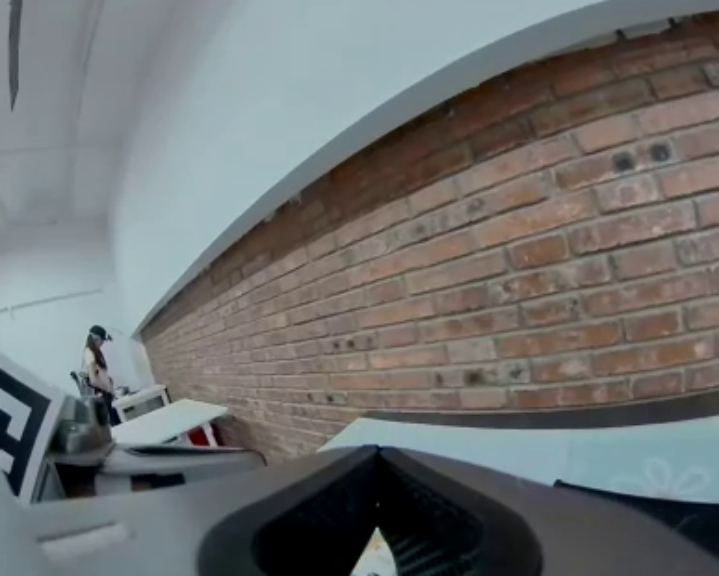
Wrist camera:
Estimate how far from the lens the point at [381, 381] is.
roughly 743 mm
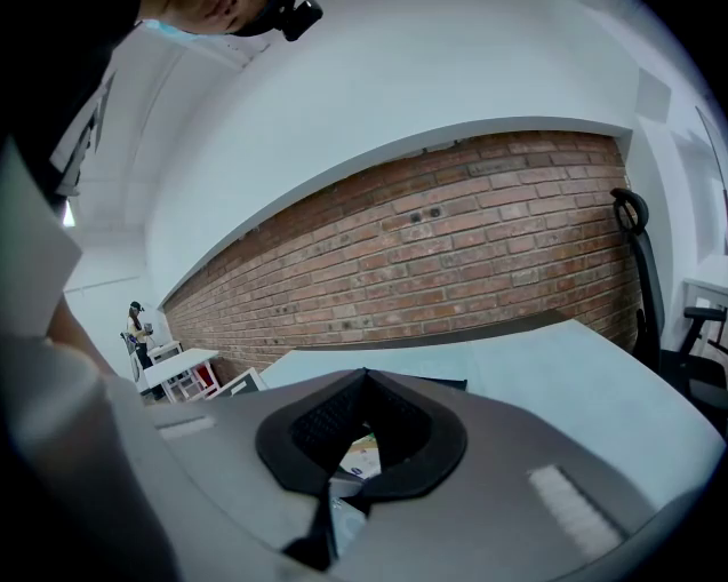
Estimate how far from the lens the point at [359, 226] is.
roughly 642 mm
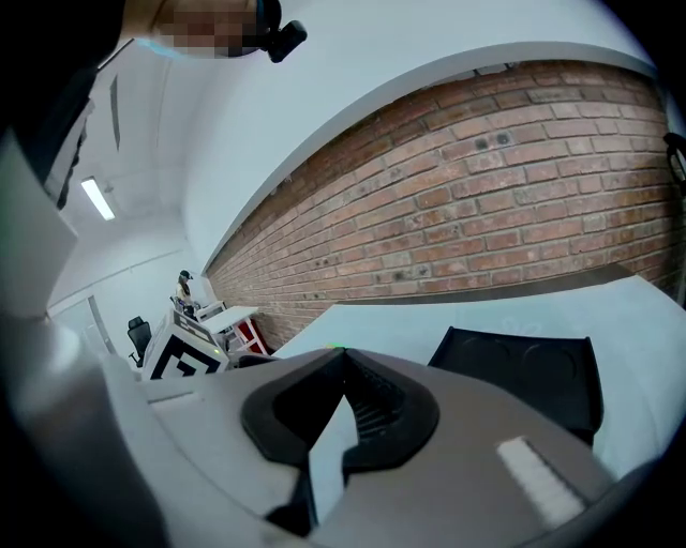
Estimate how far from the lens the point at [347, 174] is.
roughly 573 mm
